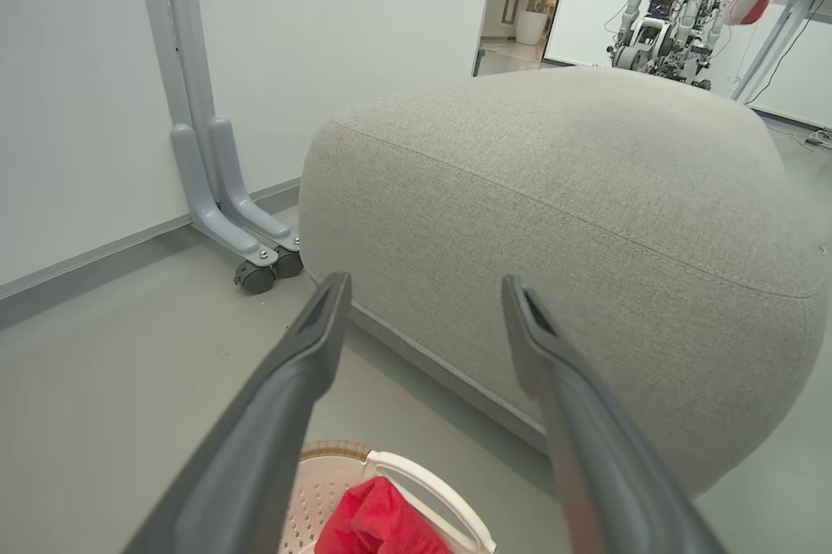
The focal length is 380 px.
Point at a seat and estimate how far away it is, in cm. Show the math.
Location: (577, 178)
Edges: (301, 178), (824, 329)
Apparent span = sqrt((824 - 301)^2 + (329 - 178)^2) = 544 px
True span ≈ 51.9 cm
Distance = focal length * true span / apparent span = 380 * 51.9 / 544 = 36.3 cm
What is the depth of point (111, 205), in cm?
57.4
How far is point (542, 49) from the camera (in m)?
4.11
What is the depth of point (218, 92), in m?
0.64
